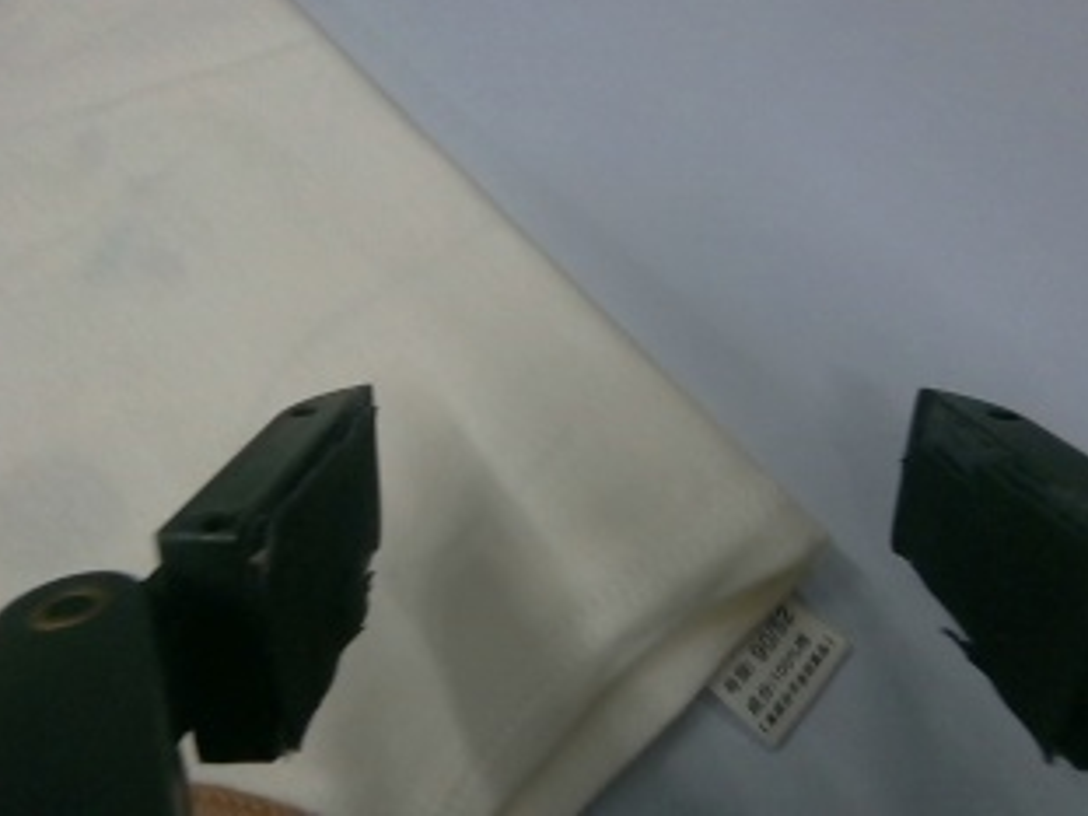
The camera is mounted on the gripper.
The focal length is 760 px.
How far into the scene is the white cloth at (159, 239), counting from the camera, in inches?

6.0 in

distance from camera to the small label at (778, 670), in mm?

109 mm

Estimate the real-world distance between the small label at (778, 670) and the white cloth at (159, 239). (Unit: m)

0.140 m

